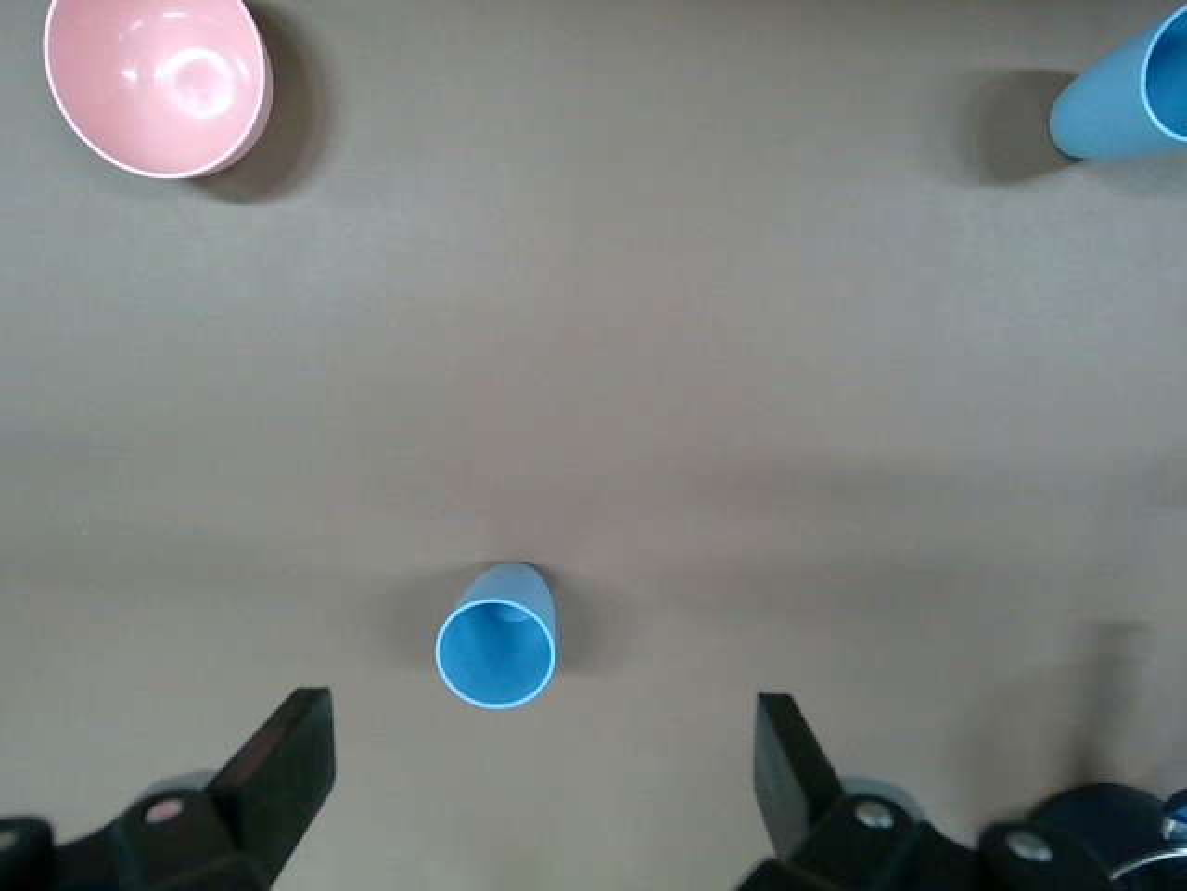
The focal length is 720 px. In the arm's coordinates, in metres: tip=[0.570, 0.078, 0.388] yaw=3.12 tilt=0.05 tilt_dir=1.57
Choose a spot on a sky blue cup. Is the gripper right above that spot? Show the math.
Sky blue cup: pixel (496, 641)
Spot straight below the gripper: (578, 444)
Offset right in the image ≈ -0.065 m
Offset up in the image ≈ -0.146 m
Image right, in the arm's axes = (cos(yaw), sin(yaw)) = (cos(3.12), sin(3.12)) = (-1.000, 0.022)
Image up, in the arm's axes = (-sin(yaw), cos(yaw)) = (-0.022, -1.000)
Move = offset right · image right + offset up · image up = -0.065 · (-1.000, 0.022) + (-0.146) · (-0.022, -1.000) = (0.068, 0.145) m
Target = tip + move = (0.570, 0.078) + (0.068, 0.145) = (0.638, 0.223) m
Distance to move = √(0.068² + 0.145²) = 0.160 m
Lined up (within 0.02 m)? 0.160 ≥ 0.02, so no
